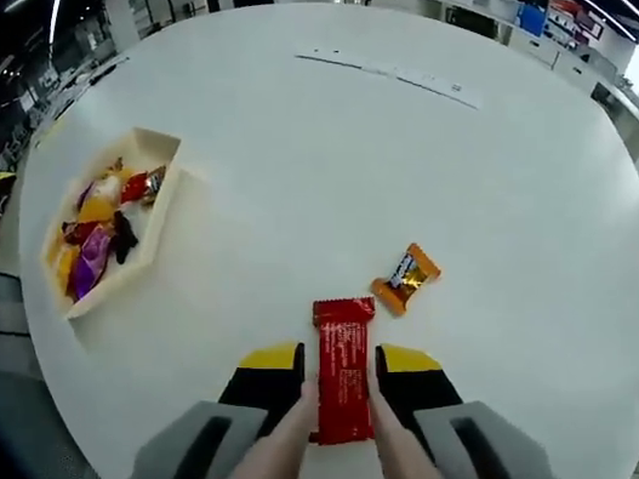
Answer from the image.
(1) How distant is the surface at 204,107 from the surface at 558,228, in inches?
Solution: The estimated distance from the surface at 204,107 to the surface at 558,228 is 16.8 in.
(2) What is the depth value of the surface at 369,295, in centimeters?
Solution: The surface at 369,295 lies at roughly 15.3 cm from the camera.
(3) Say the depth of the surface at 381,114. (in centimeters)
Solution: The z-distance from the camera to the surface at 381,114 is 24.2 cm.
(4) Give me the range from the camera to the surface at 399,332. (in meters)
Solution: In this image, the depth of the surface at 399,332 is roughly 0.140 m.
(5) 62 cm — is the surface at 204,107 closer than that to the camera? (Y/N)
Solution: Y.
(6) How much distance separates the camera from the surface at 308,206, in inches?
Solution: The camera sees the surface at 308,206 at a depth of 7.4 in.
